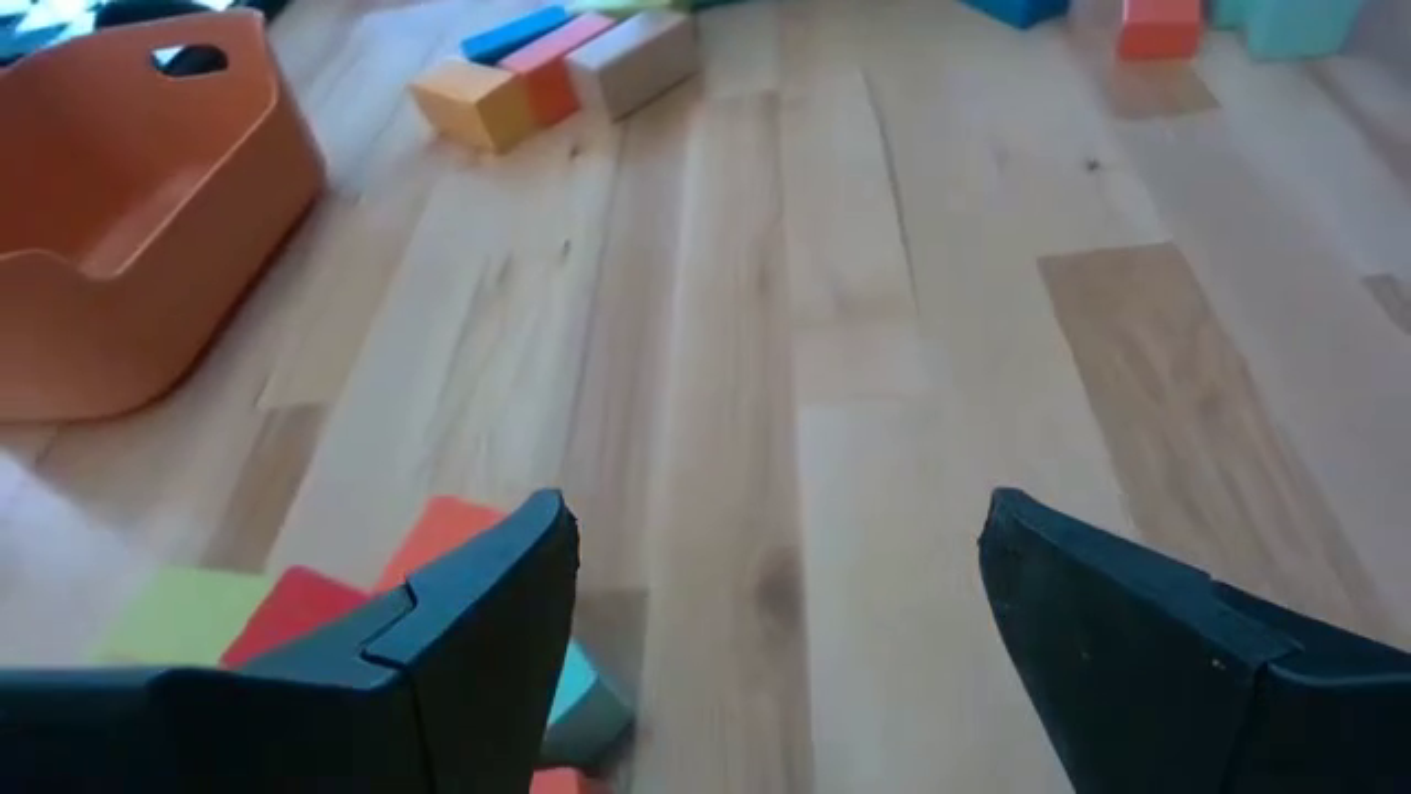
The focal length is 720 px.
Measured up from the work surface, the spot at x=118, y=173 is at 23 mm.
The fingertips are 87 mm off the work surface.
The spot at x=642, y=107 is 0 mm above the work surface.
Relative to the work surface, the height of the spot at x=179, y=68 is 59 mm.
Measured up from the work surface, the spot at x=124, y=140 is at 36 mm.
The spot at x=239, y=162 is 48 mm above the work surface.
